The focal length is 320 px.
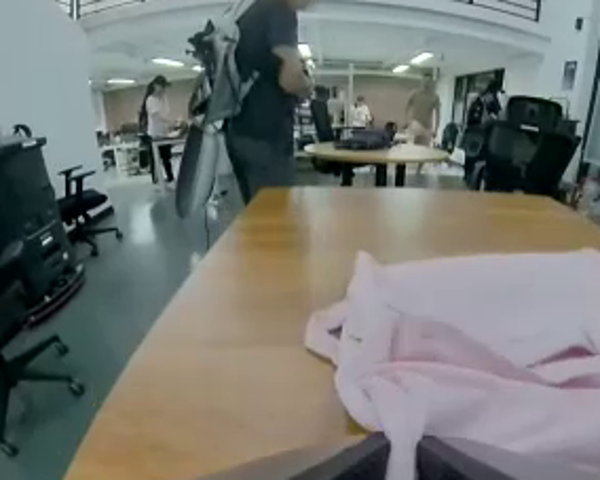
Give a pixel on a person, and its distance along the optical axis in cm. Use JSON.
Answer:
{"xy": [271, 64], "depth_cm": 122.6}

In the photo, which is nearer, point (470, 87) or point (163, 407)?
point (163, 407)

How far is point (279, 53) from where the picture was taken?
1184mm

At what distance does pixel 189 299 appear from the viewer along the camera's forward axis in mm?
475

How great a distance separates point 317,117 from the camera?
304.5 centimetres

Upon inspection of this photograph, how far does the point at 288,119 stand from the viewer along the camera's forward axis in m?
1.394

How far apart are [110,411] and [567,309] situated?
0.527 metres

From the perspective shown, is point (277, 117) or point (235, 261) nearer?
point (235, 261)

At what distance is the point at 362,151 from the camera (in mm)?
2047

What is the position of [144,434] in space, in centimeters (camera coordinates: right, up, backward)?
(-15.2, -17.0, -26.4)

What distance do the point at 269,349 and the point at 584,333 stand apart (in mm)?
366

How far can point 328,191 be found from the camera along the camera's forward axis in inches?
39.06

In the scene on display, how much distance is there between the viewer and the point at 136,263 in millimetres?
2581

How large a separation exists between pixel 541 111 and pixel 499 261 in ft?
4.740

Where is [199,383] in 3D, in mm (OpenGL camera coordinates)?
(-110, -144, -319)

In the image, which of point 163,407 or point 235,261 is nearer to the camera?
point 163,407

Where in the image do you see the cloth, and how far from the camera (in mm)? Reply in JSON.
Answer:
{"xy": [550, 347], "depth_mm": 246}

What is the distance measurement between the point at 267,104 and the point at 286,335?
1.161 metres

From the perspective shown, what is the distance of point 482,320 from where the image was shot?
1.013 feet
